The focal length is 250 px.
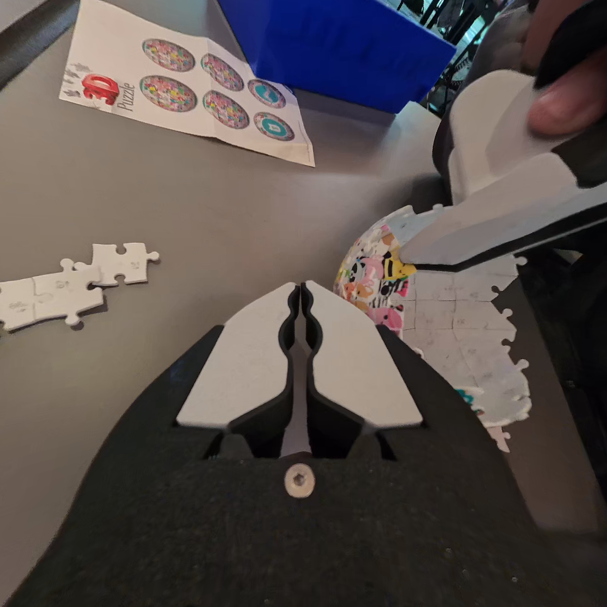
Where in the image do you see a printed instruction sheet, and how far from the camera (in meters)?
[184,85], 0.241 meters

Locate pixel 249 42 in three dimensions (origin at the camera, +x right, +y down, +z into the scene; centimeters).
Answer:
(-6.2, -29.7, 29.0)

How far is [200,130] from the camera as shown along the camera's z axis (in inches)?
8.89

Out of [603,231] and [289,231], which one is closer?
[289,231]

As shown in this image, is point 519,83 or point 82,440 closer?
point 519,83

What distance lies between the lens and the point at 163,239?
17.4 cm

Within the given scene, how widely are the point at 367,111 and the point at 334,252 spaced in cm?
29.6

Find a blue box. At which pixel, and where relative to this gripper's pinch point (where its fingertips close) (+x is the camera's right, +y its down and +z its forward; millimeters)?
[328,42], offset (30, -285, 145)

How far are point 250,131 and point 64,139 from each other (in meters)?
0.15

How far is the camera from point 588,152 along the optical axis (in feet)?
0.23

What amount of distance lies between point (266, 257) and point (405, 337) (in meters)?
0.13

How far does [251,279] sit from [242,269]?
0.01 meters

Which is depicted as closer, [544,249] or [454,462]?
[454,462]

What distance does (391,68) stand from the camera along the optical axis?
345 millimetres

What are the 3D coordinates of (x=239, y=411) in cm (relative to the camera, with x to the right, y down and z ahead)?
(-1.6, 2.8, 6.5)

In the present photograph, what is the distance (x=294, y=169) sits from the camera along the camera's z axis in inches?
10.32

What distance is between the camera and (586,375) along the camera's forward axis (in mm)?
335

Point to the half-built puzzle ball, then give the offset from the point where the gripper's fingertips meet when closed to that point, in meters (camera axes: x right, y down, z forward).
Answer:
(460, 322), offset (0.118, 0.024, 0.046)

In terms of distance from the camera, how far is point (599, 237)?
1.144 ft

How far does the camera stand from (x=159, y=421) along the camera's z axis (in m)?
0.06
